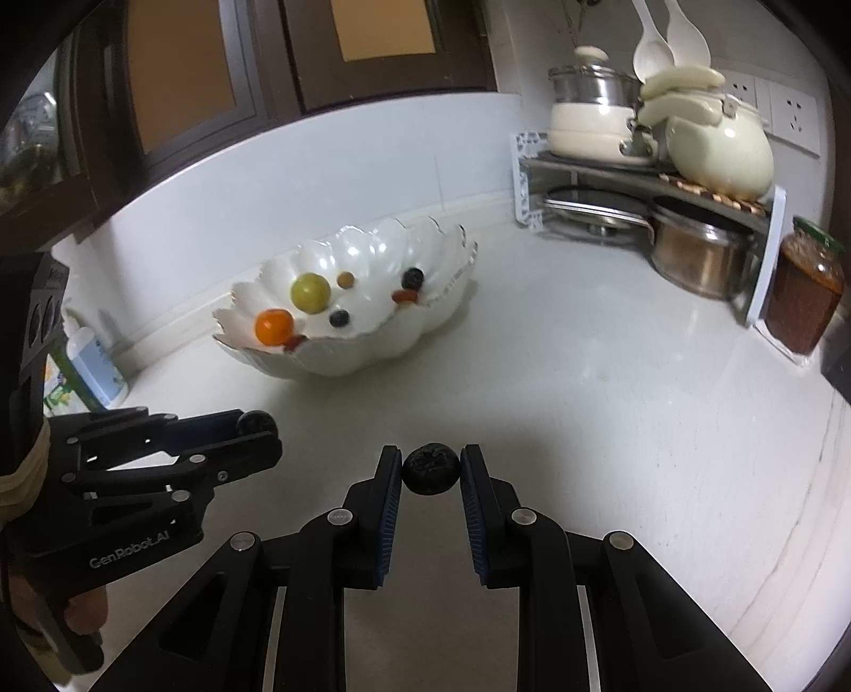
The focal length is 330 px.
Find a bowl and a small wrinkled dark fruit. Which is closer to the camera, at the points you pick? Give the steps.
Bowl: at (452, 297), depth ~ 26.2 cm
Small wrinkled dark fruit: at (431, 469), depth ~ 11.4 cm
Compare the depths: 11.4 < 26.2
Closer to the camera: small wrinkled dark fruit
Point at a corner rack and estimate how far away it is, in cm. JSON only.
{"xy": [653, 186], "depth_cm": 26.9}
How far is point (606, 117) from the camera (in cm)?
28.2
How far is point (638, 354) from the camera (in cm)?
24.8
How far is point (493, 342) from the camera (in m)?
0.293
